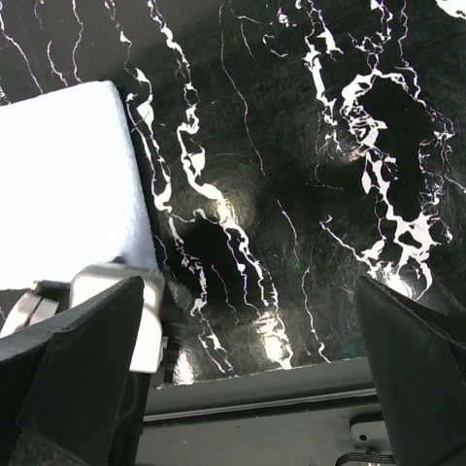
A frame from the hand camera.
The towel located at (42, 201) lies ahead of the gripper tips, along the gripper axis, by 18.0 cm.
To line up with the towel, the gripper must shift left.
